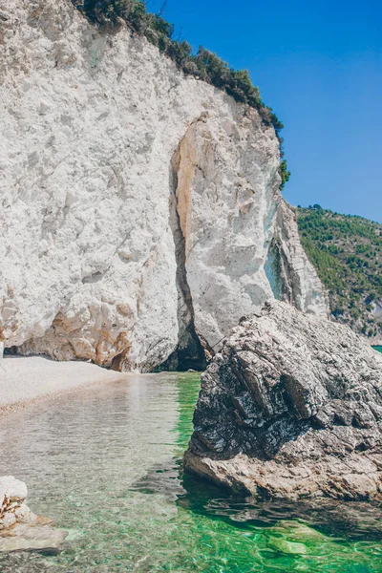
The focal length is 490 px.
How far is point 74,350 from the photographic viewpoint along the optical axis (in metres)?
21.4

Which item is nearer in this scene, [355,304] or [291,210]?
[291,210]

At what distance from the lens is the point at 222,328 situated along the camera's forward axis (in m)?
28.9

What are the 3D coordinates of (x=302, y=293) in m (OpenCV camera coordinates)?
(9.56, 0.62, 42.28)

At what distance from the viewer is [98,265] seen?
2172cm

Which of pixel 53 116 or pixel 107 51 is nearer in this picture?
pixel 53 116

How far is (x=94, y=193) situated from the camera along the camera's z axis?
70.3 ft

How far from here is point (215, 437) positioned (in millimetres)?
7012

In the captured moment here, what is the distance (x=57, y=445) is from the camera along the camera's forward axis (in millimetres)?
9062

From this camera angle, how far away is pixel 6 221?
660 inches

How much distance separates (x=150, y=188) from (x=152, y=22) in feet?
34.9

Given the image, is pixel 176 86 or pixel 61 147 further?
pixel 176 86

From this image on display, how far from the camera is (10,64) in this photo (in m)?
17.9

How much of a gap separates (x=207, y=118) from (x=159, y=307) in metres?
12.3

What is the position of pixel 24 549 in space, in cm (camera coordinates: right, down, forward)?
(-166, 263, 491)

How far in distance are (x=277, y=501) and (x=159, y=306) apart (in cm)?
1922

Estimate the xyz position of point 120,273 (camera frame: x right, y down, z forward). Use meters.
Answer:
(-3.26, -0.60, 22.86)

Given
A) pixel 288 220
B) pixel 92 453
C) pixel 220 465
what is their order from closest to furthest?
pixel 220 465, pixel 92 453, pixel 288 220

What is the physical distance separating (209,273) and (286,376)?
72.5 ft

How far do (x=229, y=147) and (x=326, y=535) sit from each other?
27.6 meters

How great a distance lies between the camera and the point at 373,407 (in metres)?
7.18

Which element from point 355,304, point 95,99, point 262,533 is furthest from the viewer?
point 355,304

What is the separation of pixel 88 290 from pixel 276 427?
1568 cm
